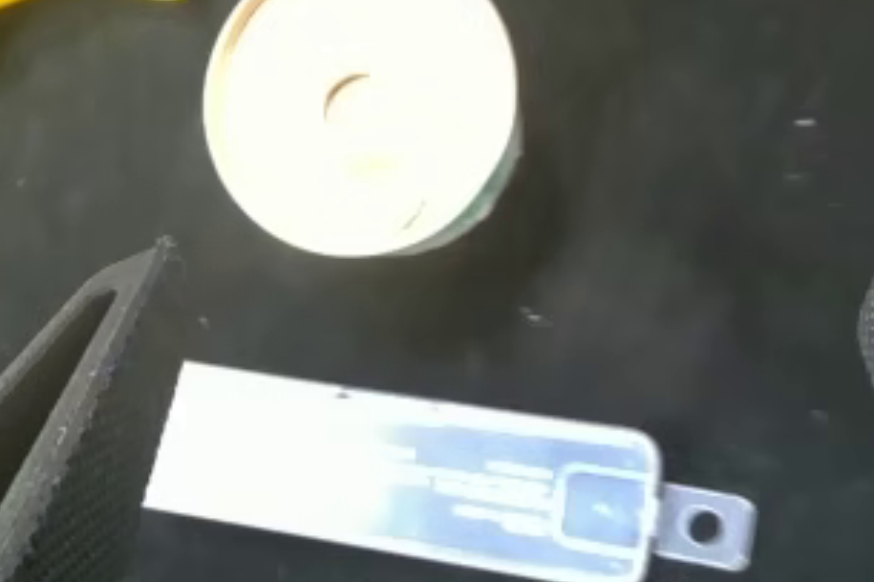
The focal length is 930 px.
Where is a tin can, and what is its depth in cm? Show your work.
Location: (362, 96)
Edge pixels: (207, 97), (517, 97)
Size in the image = 517 - 207 = 310 px
Actual size: about 6.5 cm
Depth = focal length * actual size / size in the image = 930 * 6.5 / 310 = 19.5 cm
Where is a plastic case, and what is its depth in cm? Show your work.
Location: (402, 471)
Edge pixels: (441, 559), (466, 407)
Size in the image = sqrt((466 - 441)^2 + (559 - 407)^2) = 154 px
Actual size: about 3.5 cm
Depth = focal length * actual size / size in the image = 930 * 3.5 / 154 = 21.1 cm
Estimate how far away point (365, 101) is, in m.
0.193
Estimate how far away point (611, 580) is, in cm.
20.5
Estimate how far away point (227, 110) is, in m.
0.195
